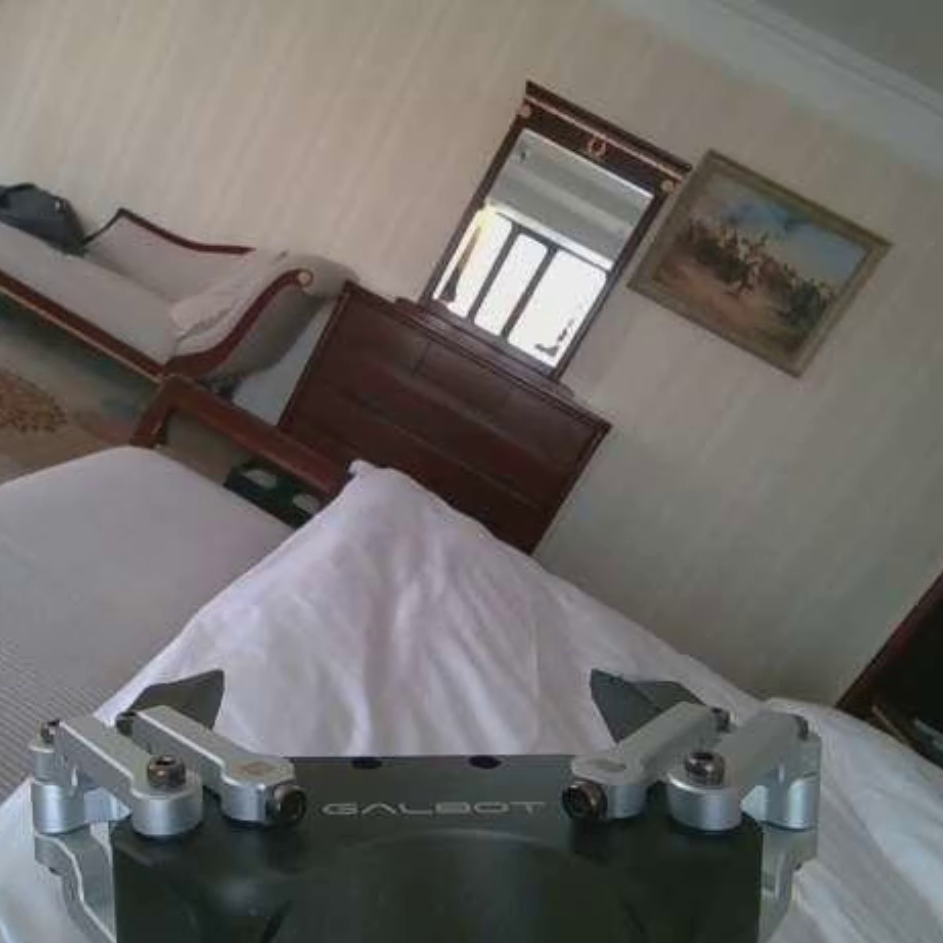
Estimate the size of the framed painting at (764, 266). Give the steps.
Actual size ≈ 80.2 cm
Opposite edges: (670, 216), (843, 309)
Apparent size = sqrt((843 - 670)^2 + (309 - 216)^2) = 196 px
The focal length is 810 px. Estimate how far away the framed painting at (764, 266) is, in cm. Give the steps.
Depth = focal length * actual size / apparent size = 810 * 80.2 / 196 = 331.4 cm
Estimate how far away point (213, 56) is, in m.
3.530
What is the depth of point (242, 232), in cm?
365.5
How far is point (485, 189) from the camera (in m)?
3.388
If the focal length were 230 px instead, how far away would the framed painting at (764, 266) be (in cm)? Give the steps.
Depth = focal length * actual size / apparent size = 230 * 80.2 / 196 = 94.1 cm
